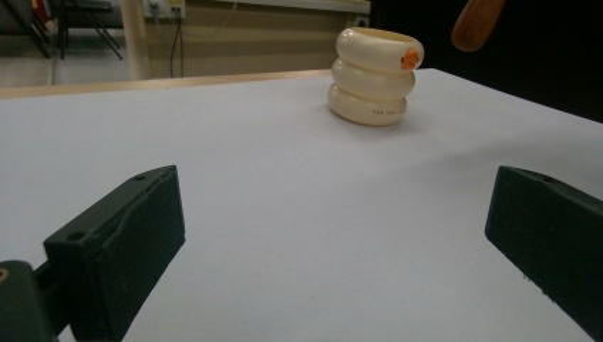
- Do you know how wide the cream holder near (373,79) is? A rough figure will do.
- 10 cm wide.
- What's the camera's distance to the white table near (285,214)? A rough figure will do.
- Close to 22 cm.
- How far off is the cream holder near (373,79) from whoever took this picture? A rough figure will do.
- 34 cm or so.
